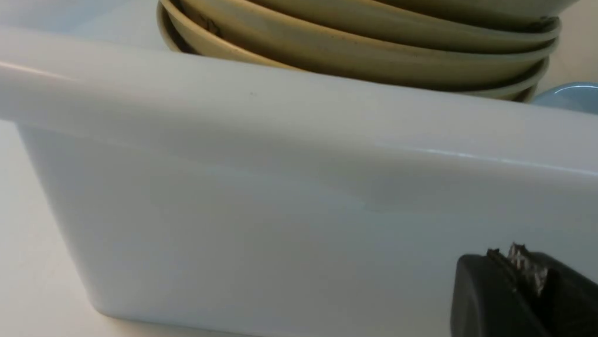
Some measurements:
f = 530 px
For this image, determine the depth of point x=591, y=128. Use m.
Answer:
About 0.130 metres.
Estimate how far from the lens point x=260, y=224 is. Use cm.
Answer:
About 16.8 centimetres.
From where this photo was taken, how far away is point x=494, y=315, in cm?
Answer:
About 9.2 centimetres.
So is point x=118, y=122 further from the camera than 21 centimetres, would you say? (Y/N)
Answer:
N.
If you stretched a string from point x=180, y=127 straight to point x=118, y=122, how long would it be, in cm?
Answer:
About 1.4 centimetres.
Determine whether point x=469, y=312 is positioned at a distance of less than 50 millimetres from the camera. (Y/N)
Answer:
N.
